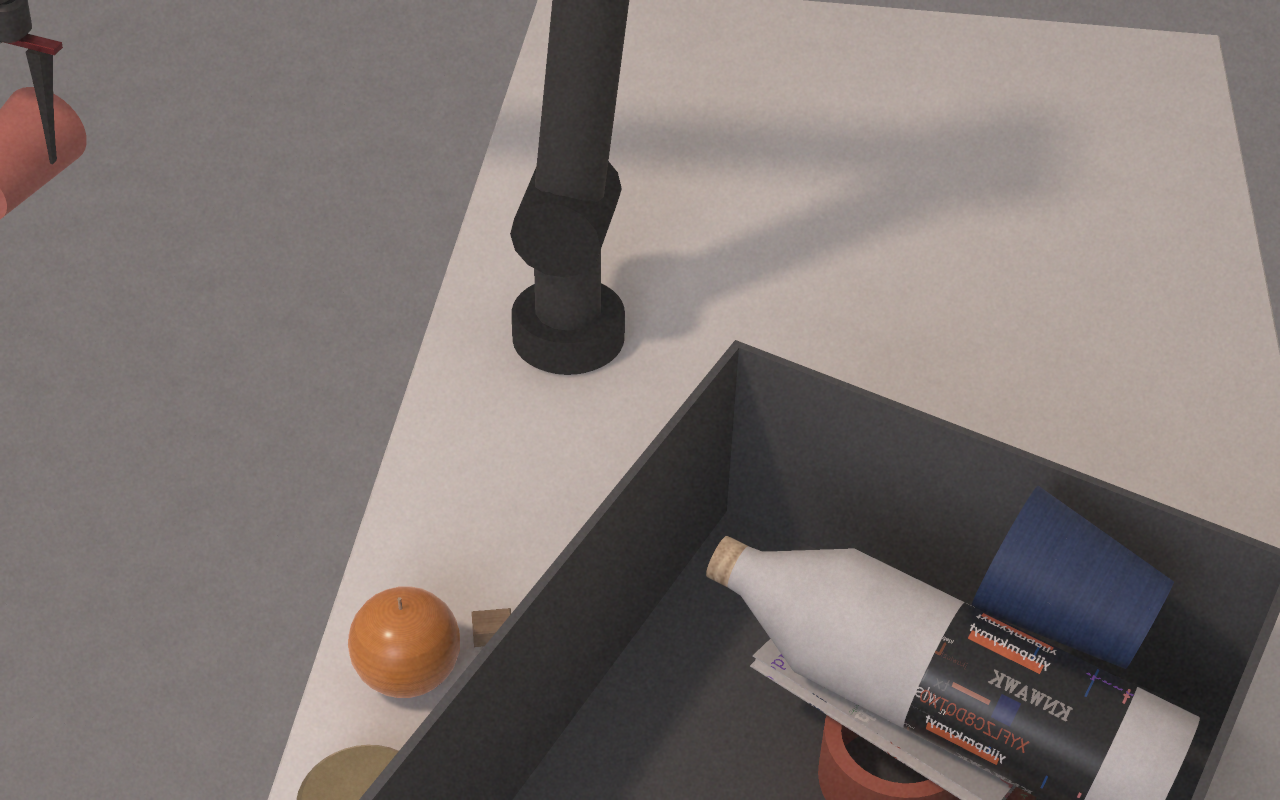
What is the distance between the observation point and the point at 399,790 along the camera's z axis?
1002 mm

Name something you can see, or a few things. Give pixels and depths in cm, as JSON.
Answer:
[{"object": "block", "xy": [487, 624], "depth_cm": 126.2}]

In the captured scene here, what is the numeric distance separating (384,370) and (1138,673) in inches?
68.66

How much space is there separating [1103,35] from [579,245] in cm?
77.4

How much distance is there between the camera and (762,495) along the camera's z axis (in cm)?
133.2

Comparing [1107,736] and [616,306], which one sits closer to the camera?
[1107,736]

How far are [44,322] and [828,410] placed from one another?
1.962 metres

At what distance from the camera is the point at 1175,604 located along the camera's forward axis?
46.69 inches

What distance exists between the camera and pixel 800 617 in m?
1.108

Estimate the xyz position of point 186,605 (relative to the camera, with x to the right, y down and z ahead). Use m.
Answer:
(-0.622, 0.282, 2.445)

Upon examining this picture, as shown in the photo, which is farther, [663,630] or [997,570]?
[663,630]

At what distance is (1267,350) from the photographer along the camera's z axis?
151.6 cm

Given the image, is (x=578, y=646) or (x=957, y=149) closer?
(x=578, y=646)

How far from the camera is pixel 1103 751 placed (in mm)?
1048

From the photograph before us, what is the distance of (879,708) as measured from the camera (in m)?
1.106

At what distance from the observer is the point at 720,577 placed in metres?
1.154

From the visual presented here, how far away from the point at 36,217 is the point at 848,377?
2018 millimetres

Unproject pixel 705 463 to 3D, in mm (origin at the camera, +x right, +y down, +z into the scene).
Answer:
(47, 45, 1277)
